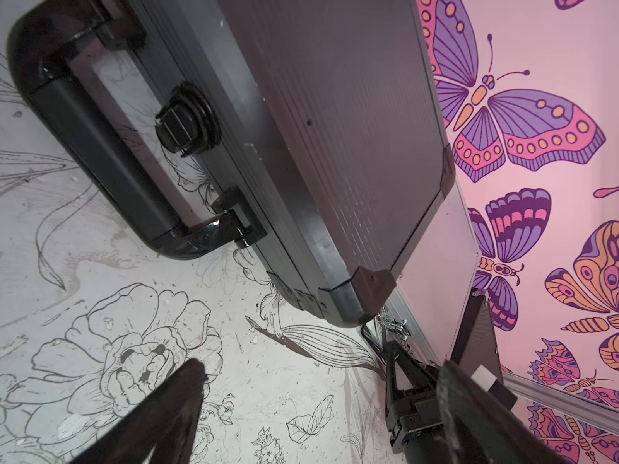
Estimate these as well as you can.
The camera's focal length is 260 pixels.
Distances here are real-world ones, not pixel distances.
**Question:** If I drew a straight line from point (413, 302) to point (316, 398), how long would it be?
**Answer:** 5.7 inches.

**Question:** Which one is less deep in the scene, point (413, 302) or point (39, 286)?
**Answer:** Point (39, 286).

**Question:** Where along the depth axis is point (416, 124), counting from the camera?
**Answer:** 8.6 inches.

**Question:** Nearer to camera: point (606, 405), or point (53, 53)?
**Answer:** Point (53, 53).

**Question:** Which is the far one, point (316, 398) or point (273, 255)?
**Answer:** Point (316, 398).

